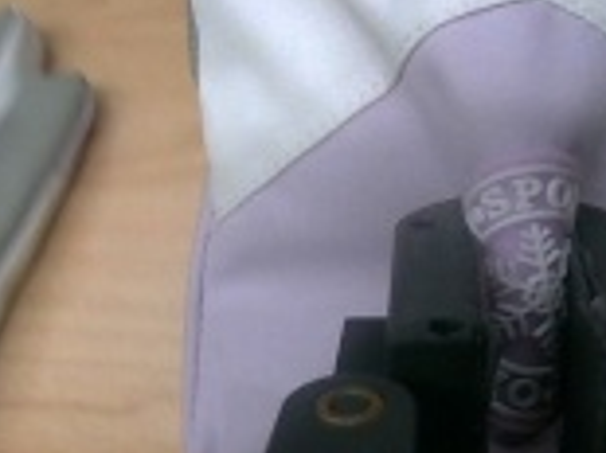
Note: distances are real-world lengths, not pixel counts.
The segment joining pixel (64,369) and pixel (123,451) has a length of 3.3 centimetres.
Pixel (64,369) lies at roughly 25.5 centimetres from the camera.
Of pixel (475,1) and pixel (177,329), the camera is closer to pixel (475,1).
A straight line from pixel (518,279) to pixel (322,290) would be 2.8 centimetres long.
